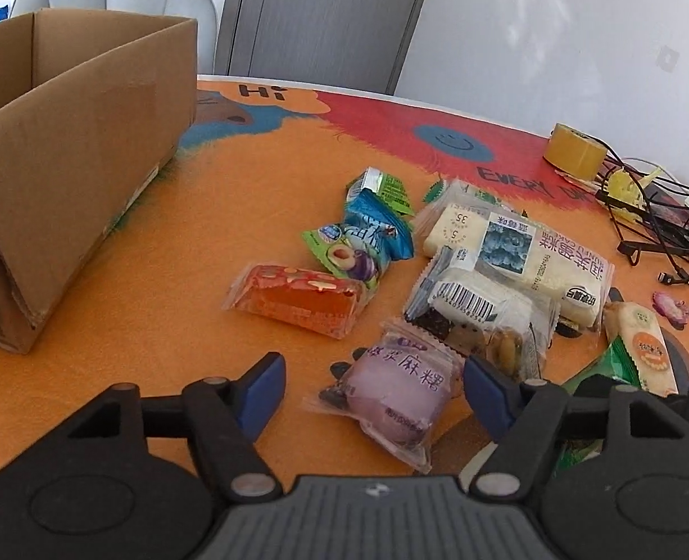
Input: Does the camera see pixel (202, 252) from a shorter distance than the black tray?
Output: I can't find the black tray in this picture.
Input: Where in the image do you see the purple mochi packet, and how far from the camera (in centimetres)?
Output: (396, 390), 15 centimeters
Input: Depth reading at pixel (574, 229), in centimetres? Roughly is fine.
Output: 35 centimeters
Input: Under 30 centimeters from the camera, the cartoon mat located at (168, 247)?
Output: yes
Input: At which pixel can you see a cardboard box, and how far away, in centimetres?
Output: (45, 145), 11 centimeters
